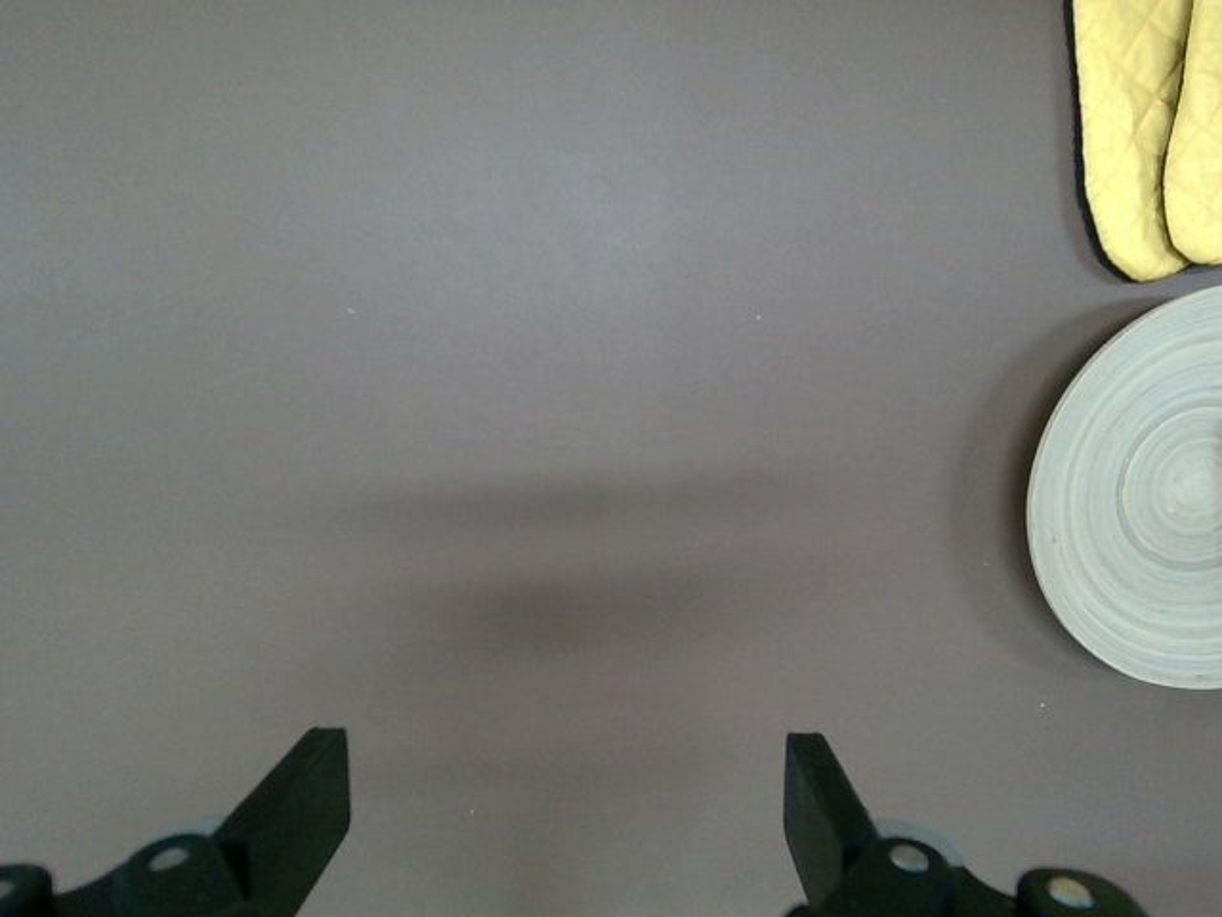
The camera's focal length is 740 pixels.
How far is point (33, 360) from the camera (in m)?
0.499
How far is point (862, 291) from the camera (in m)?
0.522
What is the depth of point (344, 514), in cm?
52.7
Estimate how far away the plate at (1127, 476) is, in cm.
55.0
